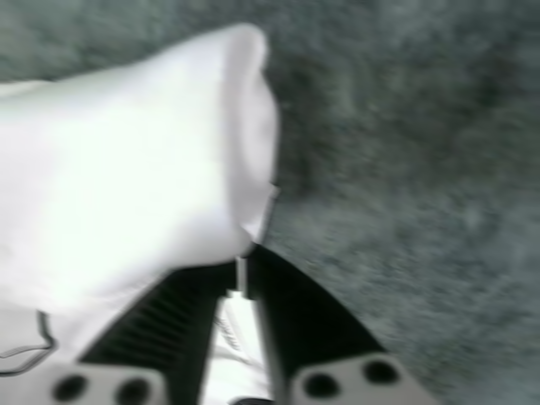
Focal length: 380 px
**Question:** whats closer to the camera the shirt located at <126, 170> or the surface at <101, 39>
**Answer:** The surface at <101, 39> is closest.

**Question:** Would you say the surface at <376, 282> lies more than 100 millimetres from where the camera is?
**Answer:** yep

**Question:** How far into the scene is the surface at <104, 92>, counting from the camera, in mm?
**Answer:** The depth is 111 millimetres.

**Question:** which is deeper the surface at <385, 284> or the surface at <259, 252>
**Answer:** The surface at <385, 284> lies farther out.

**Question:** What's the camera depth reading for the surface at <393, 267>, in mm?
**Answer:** About 149 millimetres.

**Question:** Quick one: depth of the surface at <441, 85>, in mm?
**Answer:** It's roughly 100 millimetres from the lens.

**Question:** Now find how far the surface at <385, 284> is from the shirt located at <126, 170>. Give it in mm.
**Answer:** Straight line: 109 millimetres.

